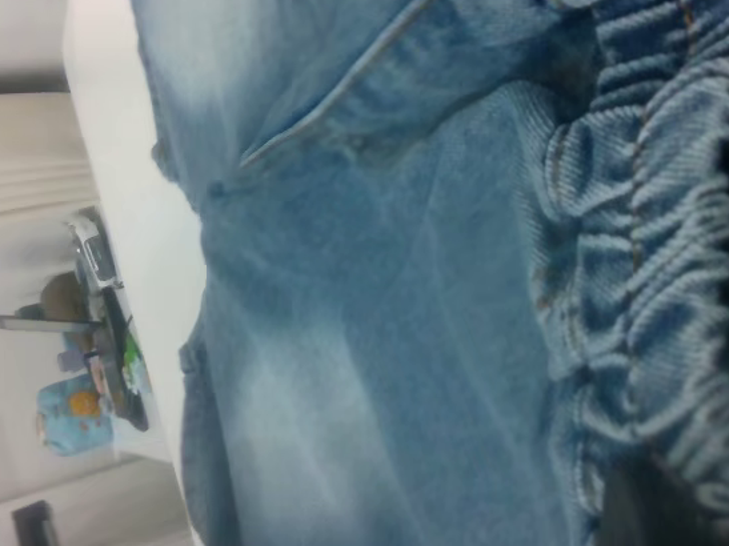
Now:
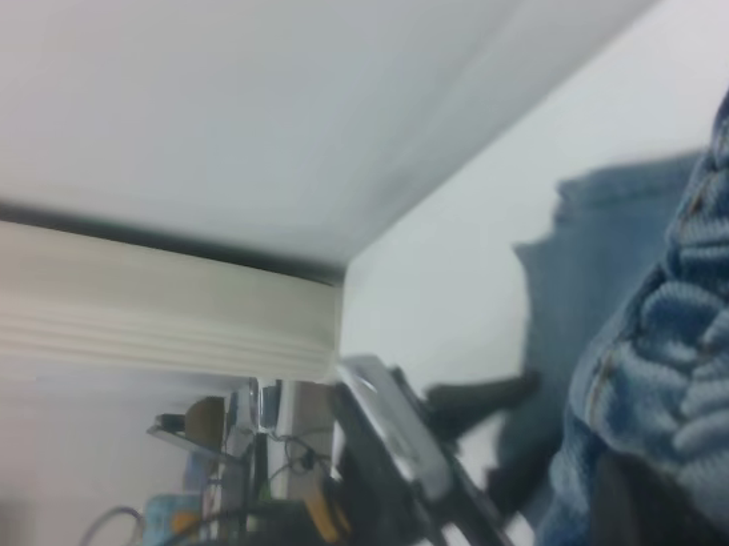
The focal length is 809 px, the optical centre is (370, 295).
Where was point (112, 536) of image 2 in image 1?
[17, 439]
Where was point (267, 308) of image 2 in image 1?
[2, 137]
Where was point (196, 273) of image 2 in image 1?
out of view
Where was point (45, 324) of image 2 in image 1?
out of view
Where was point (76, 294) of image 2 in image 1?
out of view
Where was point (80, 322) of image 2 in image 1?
out of view
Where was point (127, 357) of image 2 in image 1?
out of view
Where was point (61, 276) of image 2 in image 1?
out of view
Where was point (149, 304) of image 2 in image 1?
out of view
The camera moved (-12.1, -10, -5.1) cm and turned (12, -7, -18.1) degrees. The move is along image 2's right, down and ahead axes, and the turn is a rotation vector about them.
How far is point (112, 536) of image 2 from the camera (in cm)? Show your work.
Same point in image 1: (17, 439)
Lens distortion: small
Without the rotation = (17, 439) rotated by (-12, 7, 18.1) degrees = (62, 504)
Disparity in x = 62 - 112 = -50 px
Pixels from centre = 62 - 370 = -308 px
Depth = (focal length · move right - pixels from centre · move ahead) / disparity = (809 · (-12.1) - (-308) · (-5.1)) / (-50) = (-9788.9 - 1570.8) / (-50) = -11359.7 / (-50) = 227.2 cm
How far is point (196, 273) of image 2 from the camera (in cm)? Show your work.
Same point in image 1: out of view, so can't triangulate
Depth ≈ 101.8 cm
